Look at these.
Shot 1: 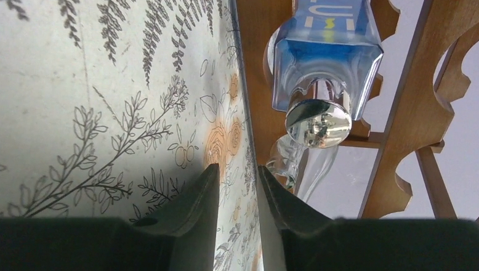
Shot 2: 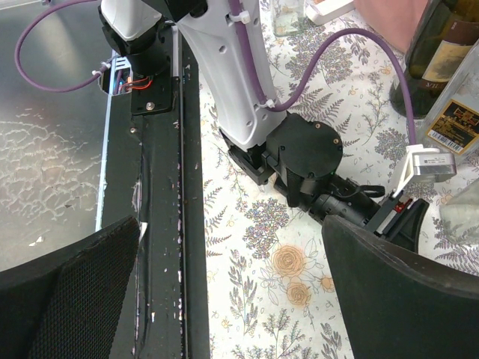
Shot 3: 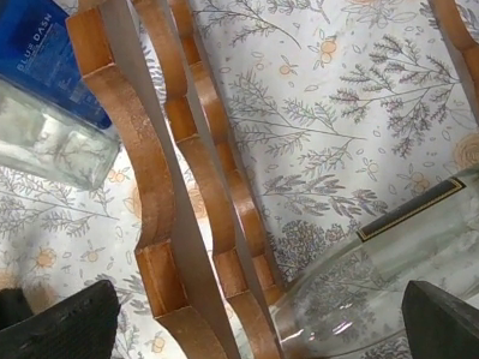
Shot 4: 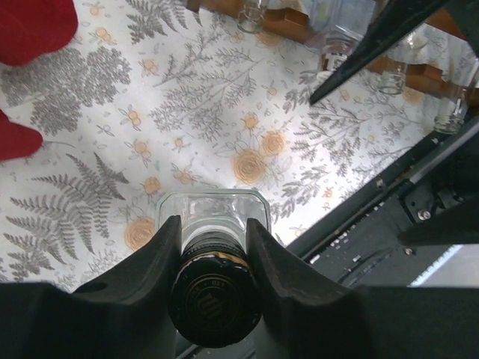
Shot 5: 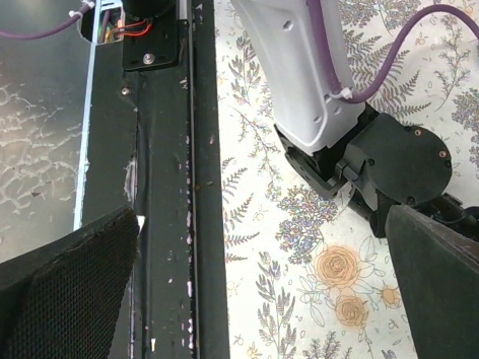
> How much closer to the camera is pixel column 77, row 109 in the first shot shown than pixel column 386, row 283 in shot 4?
368 millimeters.
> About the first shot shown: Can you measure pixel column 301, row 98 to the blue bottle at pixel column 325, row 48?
Approx. 35 millimeters.
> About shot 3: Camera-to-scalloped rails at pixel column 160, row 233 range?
Approx. 196 millimeters.
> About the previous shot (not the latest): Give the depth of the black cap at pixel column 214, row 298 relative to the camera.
Approx. 99 millimeters.
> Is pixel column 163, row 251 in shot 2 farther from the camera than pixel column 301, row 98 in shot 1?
Yes.
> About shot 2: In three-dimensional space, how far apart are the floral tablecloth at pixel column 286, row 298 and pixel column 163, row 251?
Approx. 176 millimeters.
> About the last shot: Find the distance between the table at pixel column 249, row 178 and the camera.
Approx. 467 millimeters.
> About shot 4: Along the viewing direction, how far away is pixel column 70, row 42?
Approx. 327 millimeters.
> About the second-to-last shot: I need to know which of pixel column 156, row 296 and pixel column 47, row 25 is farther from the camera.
Pixel column 47, row 25.
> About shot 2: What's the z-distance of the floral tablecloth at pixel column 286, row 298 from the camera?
Approx. 400 millimeters.
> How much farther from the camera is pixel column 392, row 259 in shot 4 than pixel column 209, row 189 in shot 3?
113 millimeters.
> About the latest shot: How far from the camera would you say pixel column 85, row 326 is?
Approx. 112 millimeters.
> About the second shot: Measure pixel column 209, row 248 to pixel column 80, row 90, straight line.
Approx. 385 millimeters.
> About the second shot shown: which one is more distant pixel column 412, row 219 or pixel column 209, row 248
Pixel column 209, row 248.
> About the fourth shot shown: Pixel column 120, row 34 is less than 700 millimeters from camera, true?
Yes.
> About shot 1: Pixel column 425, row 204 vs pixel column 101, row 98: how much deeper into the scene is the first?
Approx. 467 millimeters.
